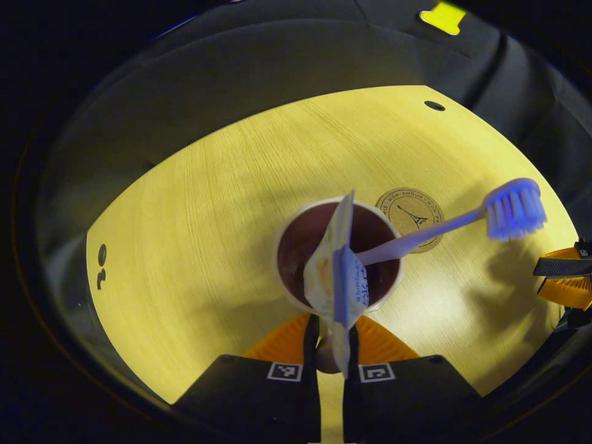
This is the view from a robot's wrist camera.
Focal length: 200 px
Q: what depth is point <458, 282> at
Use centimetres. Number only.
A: 16.4
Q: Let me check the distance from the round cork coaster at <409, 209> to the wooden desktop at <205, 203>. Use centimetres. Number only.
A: 27.5
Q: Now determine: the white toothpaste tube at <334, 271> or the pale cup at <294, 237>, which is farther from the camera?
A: pale cup
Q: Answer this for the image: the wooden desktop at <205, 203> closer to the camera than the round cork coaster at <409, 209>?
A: no
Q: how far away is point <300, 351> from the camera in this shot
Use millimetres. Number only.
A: 81
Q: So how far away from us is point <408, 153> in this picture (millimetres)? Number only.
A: 250
